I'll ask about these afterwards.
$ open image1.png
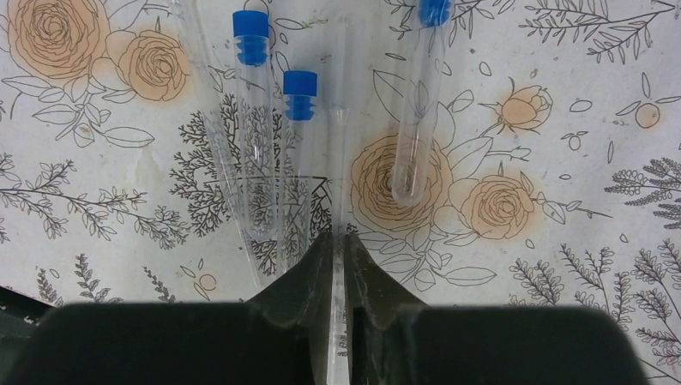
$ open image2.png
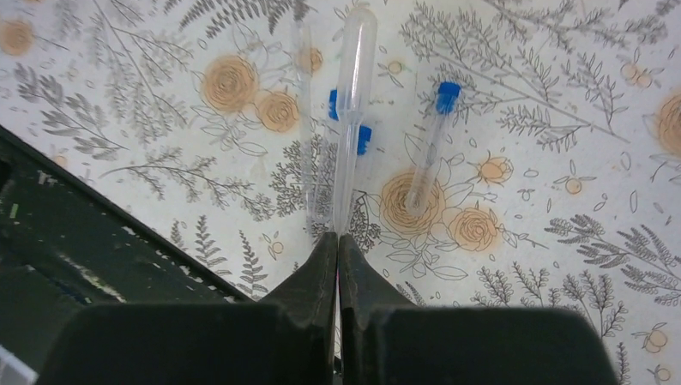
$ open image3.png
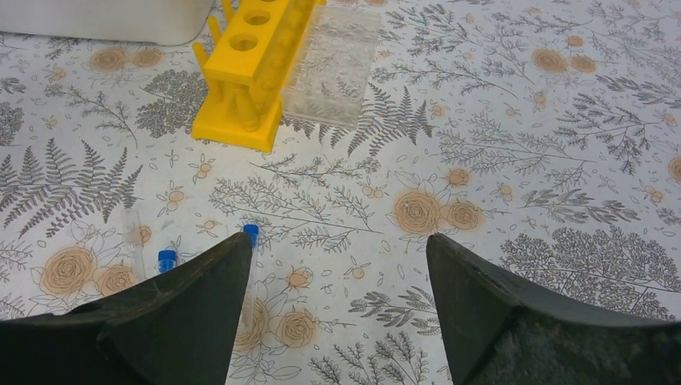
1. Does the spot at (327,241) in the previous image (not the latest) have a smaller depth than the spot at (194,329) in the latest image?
No
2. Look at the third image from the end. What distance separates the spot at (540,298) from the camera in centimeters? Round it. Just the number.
15
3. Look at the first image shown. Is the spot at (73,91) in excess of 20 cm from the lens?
No
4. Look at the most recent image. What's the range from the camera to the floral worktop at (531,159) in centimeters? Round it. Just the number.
36
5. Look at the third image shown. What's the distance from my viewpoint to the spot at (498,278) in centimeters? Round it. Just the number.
9
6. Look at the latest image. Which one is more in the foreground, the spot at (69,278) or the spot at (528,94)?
spot at (69,278)
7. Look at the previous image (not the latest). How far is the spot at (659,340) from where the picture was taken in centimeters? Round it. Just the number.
21
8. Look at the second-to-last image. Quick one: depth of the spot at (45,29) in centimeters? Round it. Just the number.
28
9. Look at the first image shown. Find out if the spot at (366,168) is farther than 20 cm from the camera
No
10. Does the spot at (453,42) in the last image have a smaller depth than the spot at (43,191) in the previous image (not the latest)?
No
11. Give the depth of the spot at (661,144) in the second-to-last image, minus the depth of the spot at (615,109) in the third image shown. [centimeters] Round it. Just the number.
-18
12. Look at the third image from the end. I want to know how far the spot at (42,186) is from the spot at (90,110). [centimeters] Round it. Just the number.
4
